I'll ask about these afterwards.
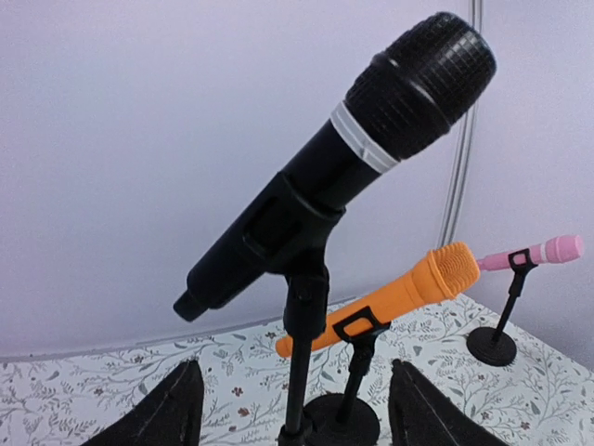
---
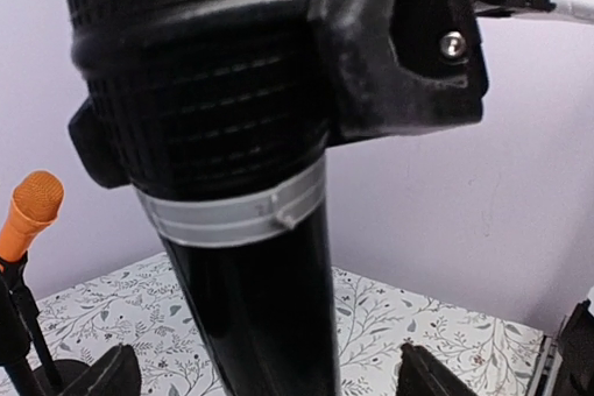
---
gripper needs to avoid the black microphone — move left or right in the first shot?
left
